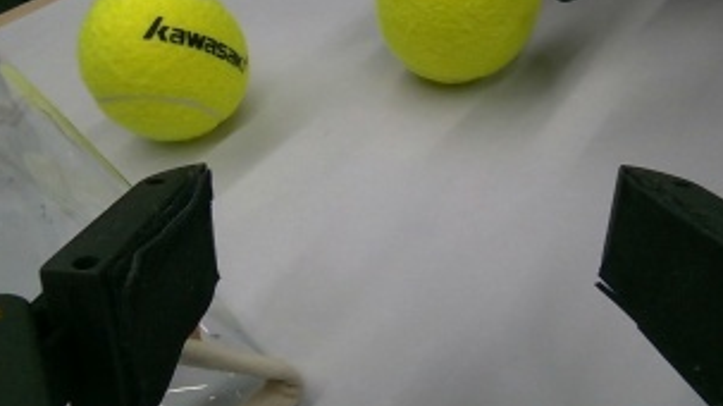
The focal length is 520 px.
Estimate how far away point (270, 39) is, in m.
0.292
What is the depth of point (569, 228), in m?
0.170
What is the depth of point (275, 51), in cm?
28.1
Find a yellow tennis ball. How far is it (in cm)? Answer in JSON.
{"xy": [161, 46], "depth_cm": 18.7}
